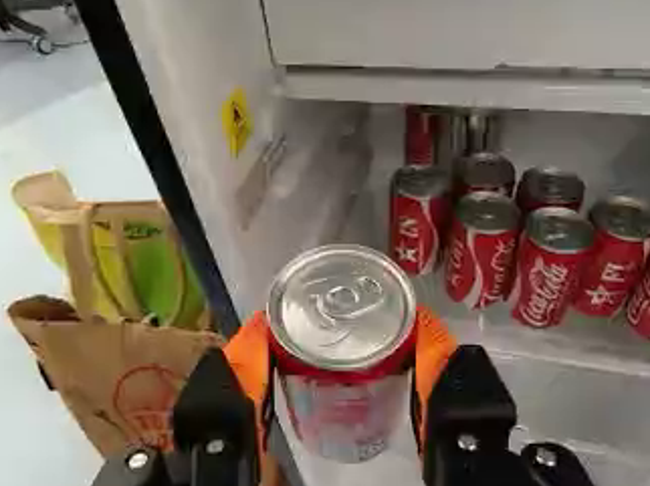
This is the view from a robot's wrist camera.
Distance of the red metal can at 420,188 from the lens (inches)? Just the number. 16.9
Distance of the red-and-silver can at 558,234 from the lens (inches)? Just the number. 15.0
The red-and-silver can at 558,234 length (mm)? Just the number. 109
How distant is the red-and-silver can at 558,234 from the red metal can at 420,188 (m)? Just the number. 0.119
